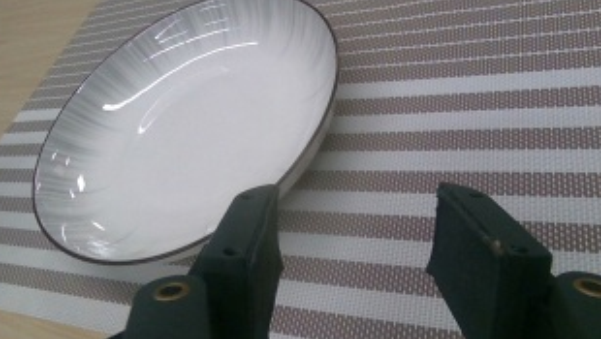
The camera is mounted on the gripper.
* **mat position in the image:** (537, 99)
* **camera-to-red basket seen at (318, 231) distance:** red basket not found
